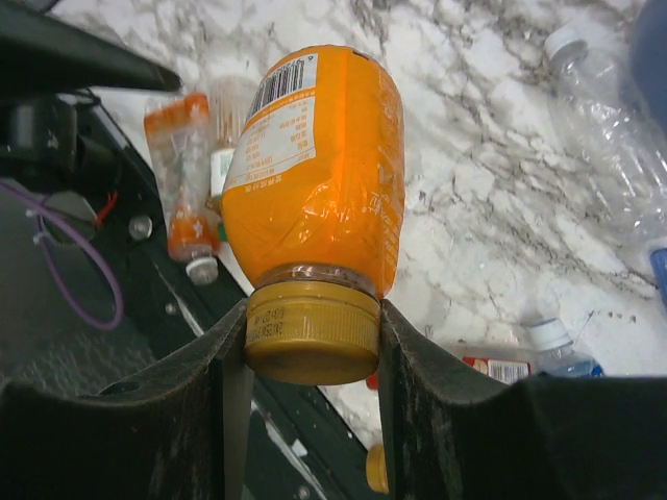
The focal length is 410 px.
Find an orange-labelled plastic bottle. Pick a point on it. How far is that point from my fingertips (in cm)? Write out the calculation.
Where the fingertips would meet: pixel (320, 306), depth ≈ 14.9 cm
Orange-labelled plastic bottle: pixel (314, 195), depth ≈ 11.6 cm
Ahead = object depth - fingertip depth = 11.6 - 14.9 = -3.3 cm
Right of the fingertips ≈ -0.1 cm
Down from the fingertips ≈ -3.6 cm
Straight-line distance = √(ahead² + right² + down²) = √((-3.3)² + (-0.1)² + (-3.6)²) = 4.9 cm
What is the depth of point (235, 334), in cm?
10.7
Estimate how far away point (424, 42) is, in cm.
43.4
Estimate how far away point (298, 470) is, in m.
0.414
